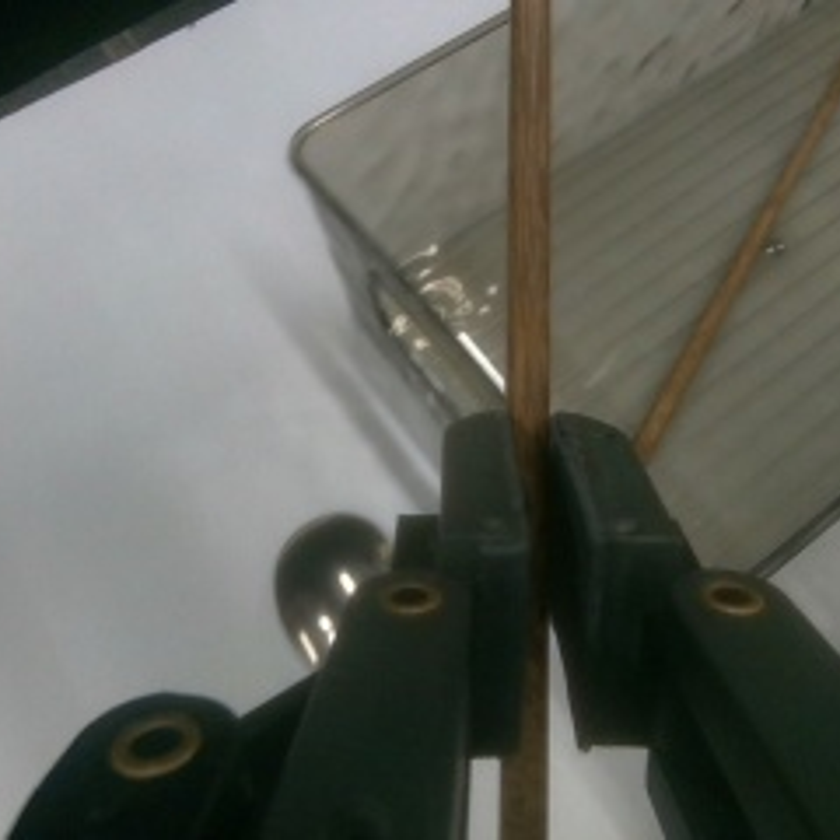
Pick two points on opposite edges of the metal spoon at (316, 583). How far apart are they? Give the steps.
Actual size: about 3.8 cm
Edges: (287, 628), (359, 520)
Size in the image = sqrt((359 - 287)^2 + (628 - 520)^2) = 130 px
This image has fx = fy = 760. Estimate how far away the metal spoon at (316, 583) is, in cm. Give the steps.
Depth = focal length * actual size / size in the image = 760 * 3.8 / 130 = 22.2 cm
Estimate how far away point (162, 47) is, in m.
0.319
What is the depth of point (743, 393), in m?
0.240
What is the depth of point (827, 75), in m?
0.291
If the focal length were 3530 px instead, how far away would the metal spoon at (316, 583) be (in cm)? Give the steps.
Depth = focal length * actual size / size in the image = 3530 * 3.8 / 130 = 103.2 cm
